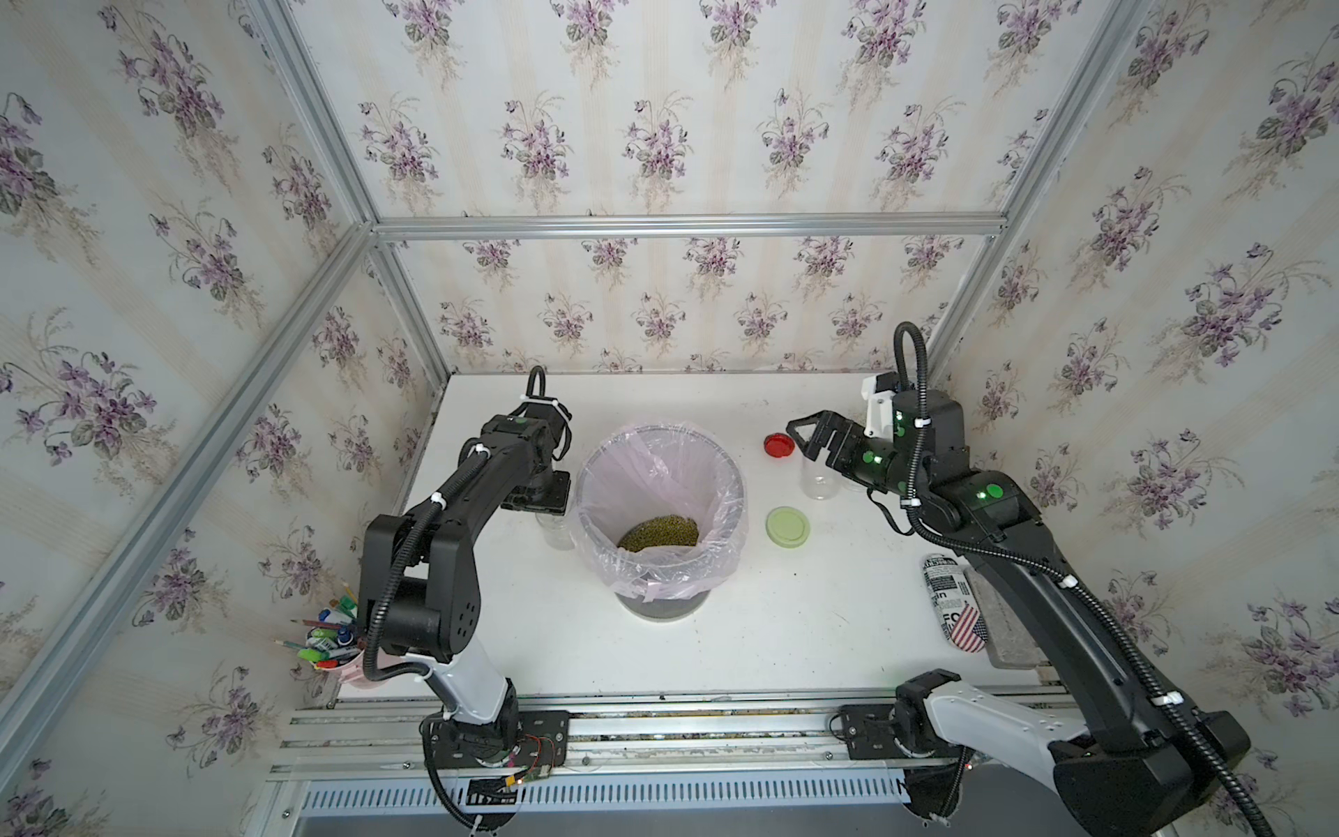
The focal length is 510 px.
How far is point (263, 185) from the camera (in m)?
0.735
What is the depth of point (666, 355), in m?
1.242
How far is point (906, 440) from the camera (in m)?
0.551
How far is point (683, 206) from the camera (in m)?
0.969
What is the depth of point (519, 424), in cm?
66.5
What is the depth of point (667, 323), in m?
1.180
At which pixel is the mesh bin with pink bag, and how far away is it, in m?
(660, 517), 0.952 m
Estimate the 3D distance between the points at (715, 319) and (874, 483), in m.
0.651
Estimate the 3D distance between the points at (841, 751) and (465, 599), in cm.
59.7
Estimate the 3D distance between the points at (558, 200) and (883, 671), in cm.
99.3
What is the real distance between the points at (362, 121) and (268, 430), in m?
0.518
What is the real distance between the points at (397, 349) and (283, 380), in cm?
38.2
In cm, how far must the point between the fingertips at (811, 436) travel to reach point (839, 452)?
10.9
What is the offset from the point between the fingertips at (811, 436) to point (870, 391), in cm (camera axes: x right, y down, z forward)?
5.7, -6.0, -7.4
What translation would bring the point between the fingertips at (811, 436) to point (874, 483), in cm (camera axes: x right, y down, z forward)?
4.2, 5.4, -12.5
